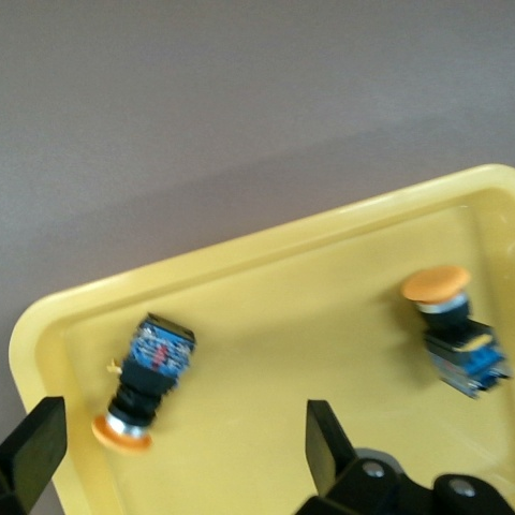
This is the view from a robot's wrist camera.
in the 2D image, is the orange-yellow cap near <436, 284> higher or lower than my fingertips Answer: The orange-yellow cap near <436, 284> is higher in the 2D image.
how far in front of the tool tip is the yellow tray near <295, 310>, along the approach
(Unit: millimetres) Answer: 112 mm ahead.
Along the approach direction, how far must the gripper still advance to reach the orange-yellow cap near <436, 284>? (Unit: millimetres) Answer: Looks like 99 mm.
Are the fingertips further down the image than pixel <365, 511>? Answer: No.
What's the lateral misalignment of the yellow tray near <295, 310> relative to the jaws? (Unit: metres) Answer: About 0.063 m right, I think.
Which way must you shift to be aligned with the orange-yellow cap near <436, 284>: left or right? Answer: right
